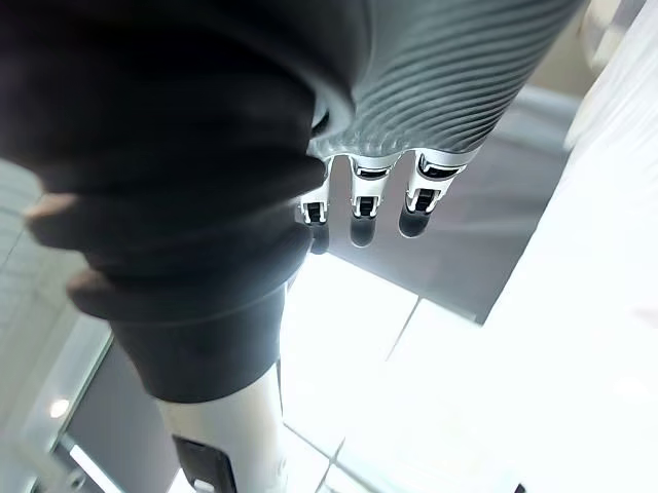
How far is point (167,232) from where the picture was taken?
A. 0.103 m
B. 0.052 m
B.
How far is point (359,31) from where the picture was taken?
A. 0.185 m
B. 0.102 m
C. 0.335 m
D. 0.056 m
D.
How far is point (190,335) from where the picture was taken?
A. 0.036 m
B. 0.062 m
B.
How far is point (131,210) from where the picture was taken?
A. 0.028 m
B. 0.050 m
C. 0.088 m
B.
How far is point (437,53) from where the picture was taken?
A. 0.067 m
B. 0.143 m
A.
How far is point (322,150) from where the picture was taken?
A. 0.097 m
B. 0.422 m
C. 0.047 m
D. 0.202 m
A.
